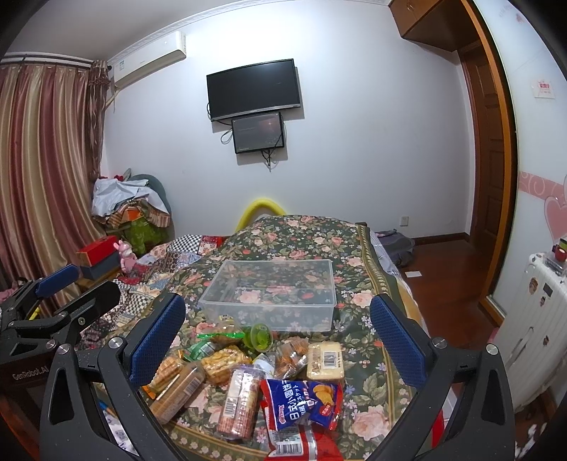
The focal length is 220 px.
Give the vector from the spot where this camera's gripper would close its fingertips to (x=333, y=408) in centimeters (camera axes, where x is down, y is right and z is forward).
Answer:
(16.3, 6.4, 6.0)

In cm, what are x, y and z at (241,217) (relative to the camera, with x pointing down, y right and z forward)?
(-15.5, -30.8, 187.1)

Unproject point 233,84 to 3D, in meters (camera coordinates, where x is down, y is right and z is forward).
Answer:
(-1.183, -0.345, 1.405)

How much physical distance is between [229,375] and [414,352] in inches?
12.10

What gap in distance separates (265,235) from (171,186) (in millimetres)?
1370

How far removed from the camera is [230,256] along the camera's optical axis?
2.509 feet

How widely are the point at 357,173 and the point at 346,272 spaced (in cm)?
127.5

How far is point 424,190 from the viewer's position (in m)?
1.639

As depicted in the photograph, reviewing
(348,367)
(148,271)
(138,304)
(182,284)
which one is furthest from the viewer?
(148,271)

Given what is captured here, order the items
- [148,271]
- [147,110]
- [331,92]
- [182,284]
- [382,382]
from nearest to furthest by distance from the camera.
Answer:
[382,382], [182,284], [148,271], [331,92], [147,110]

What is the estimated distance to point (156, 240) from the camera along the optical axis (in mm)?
1677

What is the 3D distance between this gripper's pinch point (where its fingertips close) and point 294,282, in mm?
398

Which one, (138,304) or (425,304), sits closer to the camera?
(138,304)

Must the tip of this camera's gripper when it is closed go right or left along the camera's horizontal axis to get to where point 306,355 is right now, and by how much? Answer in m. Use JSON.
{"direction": "right", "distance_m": 0.041}

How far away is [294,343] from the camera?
30.6cm

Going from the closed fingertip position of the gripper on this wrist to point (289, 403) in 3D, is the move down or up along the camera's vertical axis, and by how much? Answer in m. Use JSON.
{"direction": "down", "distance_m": 0.156}

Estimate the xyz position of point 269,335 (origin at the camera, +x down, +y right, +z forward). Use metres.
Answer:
(0.184, -0.014, 0.376)

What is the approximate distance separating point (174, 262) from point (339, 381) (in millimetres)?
1162

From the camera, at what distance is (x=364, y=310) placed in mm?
402

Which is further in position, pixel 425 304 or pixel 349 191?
pixel 349 191

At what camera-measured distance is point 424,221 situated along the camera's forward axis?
5.734 feet

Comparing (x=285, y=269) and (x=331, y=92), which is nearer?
(x=285, y=269)

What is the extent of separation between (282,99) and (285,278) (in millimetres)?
1456

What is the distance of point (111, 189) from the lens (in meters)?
1.513

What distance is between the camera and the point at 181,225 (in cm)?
193.9

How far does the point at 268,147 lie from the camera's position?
1.578m

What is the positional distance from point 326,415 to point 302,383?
0.057m
